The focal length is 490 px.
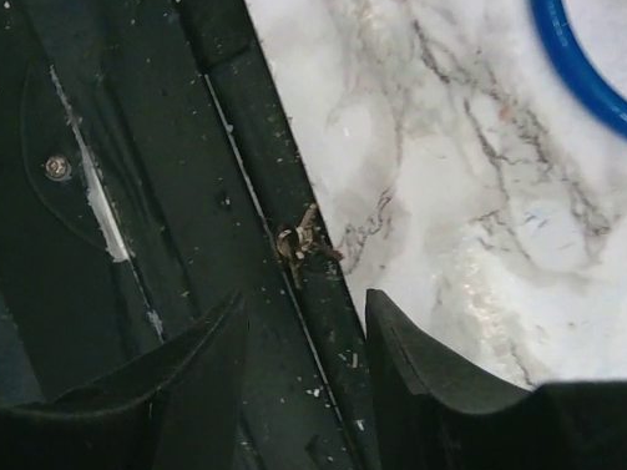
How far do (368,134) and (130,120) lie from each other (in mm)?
107

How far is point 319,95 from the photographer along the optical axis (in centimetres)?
21.6

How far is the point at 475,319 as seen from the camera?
21.8 cm

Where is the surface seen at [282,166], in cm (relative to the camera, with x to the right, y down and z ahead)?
(-1.4, -3.1, 22.6)

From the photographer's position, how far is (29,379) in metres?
0.23

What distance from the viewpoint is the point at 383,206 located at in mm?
217

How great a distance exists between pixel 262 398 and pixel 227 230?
0.08m

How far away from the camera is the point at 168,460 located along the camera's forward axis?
69 millimetres

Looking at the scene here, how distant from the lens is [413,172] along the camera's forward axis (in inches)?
8.49

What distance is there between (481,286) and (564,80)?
0.317 ft

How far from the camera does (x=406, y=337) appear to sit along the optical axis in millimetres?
103

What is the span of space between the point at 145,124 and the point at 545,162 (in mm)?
179

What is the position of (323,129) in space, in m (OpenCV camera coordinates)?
(0.004, -0.047, 0.217)

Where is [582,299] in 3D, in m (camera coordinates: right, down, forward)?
(0.121, 0.029, 0.214)

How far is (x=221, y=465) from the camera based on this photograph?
100 millimetres

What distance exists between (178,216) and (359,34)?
4.49 inches

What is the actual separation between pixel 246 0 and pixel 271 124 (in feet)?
0.18

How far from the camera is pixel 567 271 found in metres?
0.21
